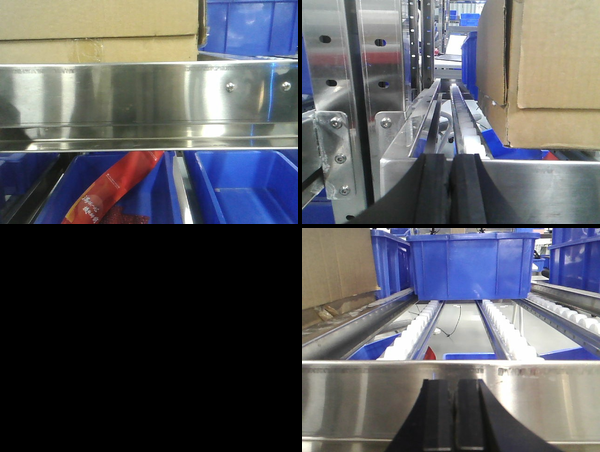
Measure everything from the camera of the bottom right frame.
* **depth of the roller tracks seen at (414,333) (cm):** 37
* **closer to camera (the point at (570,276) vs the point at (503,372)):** point at (503,372)
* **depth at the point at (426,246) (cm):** 63
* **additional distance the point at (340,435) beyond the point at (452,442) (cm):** 13
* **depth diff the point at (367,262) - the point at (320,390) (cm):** 35
